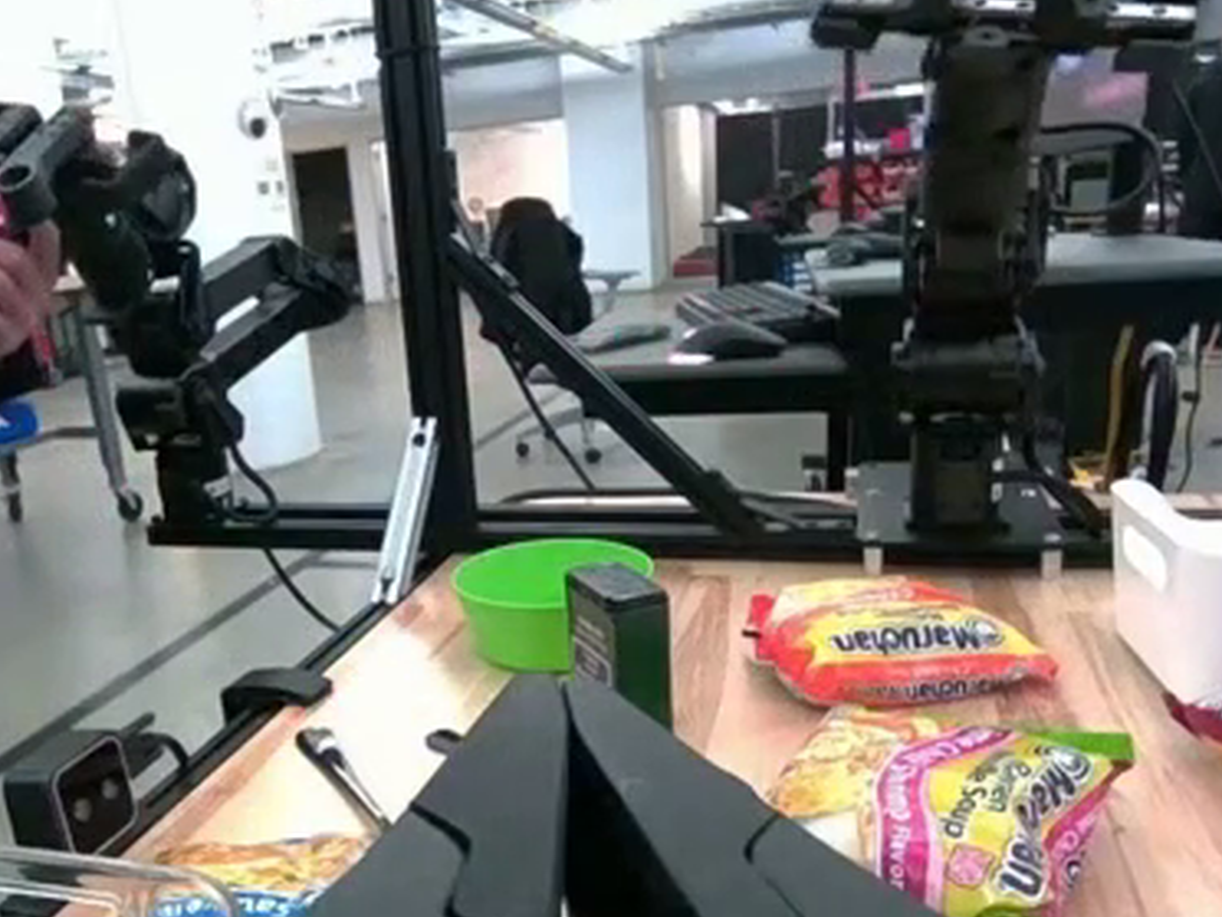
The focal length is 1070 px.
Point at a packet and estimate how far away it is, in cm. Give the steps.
Position in the image: (875, 639)
Edges: (757, 640), (1029, 640)
Span in pixels = 1029 − 757 = 272 px
Physical span ≈ 13.4 cm
Depth = focal length × physical span ÷ span in pixels = 1070 × 13.4 ÷ 272 = 52.7 cm
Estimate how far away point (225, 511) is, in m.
0.935
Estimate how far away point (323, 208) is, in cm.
453.6
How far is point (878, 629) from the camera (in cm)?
53.5
